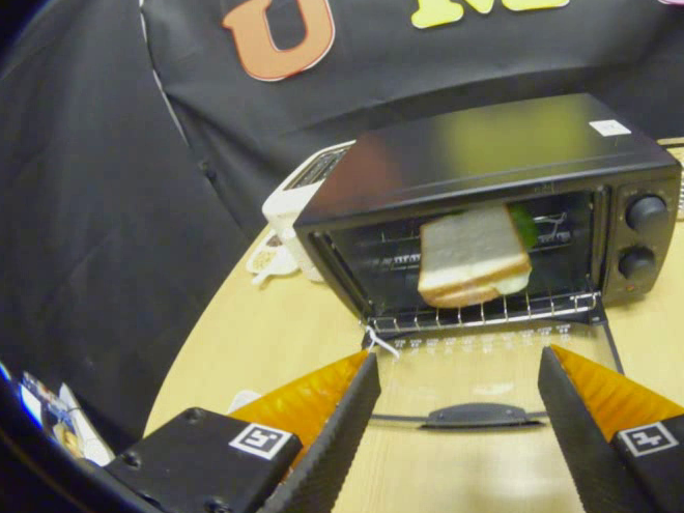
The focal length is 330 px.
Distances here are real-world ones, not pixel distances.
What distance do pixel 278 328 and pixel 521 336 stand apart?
33.9 cm

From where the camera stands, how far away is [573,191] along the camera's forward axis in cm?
17.9

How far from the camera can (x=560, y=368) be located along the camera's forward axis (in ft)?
0.35

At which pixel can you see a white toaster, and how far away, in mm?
(296,196), 398 mm

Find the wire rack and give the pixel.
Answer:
(484, 314)

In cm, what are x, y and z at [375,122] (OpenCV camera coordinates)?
(5.7, -32.9, 67.2)

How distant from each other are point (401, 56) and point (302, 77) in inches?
9.34

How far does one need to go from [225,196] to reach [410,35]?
697mm

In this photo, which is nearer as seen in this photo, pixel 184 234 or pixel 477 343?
pixel 477 343

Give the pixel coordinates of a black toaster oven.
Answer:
(504, 158)

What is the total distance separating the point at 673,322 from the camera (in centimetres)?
19.2

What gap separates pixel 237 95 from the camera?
29.09 inches

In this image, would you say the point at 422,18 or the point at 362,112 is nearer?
the point at 422,18

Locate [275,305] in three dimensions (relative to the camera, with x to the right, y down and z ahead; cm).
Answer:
(-11.3, 9.0, 53.3)

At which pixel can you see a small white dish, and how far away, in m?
(268, 259), 0.608 m

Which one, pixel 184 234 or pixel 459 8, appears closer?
pixel 459 8

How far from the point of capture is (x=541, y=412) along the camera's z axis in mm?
216

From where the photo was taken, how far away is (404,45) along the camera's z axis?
54.7cm

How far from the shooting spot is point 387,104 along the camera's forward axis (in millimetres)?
638

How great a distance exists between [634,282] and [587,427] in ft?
0.75

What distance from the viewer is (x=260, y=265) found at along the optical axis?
608 mm
